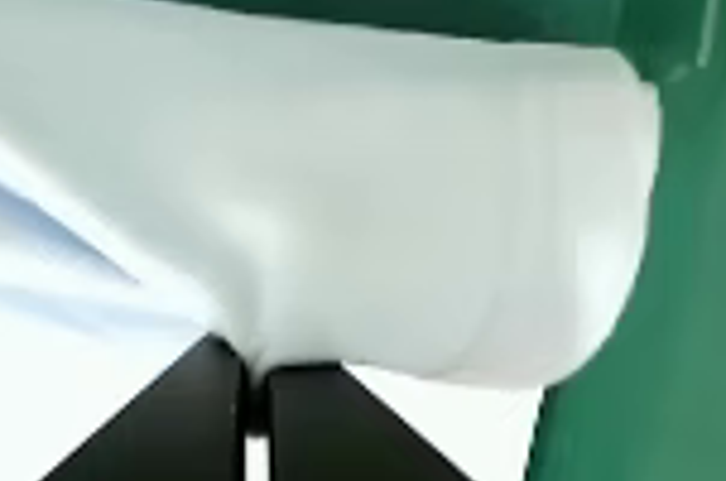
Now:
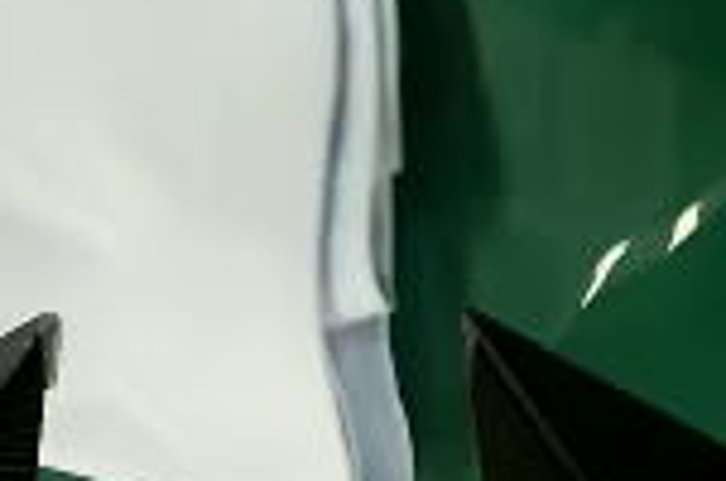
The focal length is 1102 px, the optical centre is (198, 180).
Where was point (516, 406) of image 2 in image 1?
on the gripper
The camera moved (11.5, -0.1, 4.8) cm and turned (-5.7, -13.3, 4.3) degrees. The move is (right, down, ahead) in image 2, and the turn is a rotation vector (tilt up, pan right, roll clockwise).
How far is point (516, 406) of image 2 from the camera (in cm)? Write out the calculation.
In image 1: it moves with the camera, so can't triangulate
Estimated depth ≈ 13.8 cm
